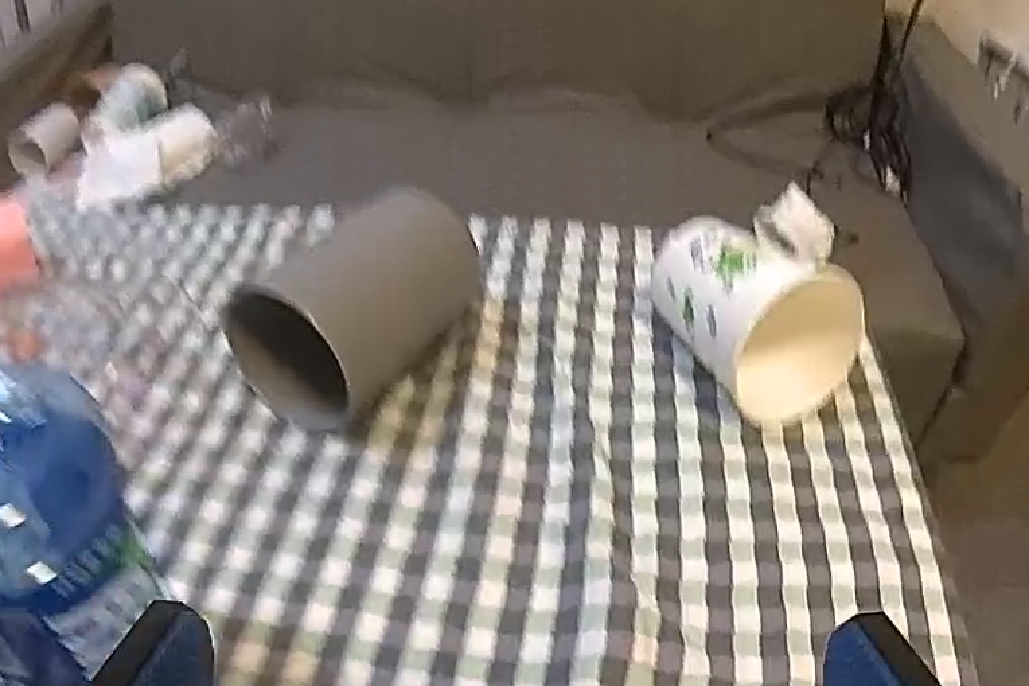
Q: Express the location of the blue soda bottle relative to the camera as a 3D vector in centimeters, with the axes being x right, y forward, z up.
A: (-12.2, 17.3, -3.3)
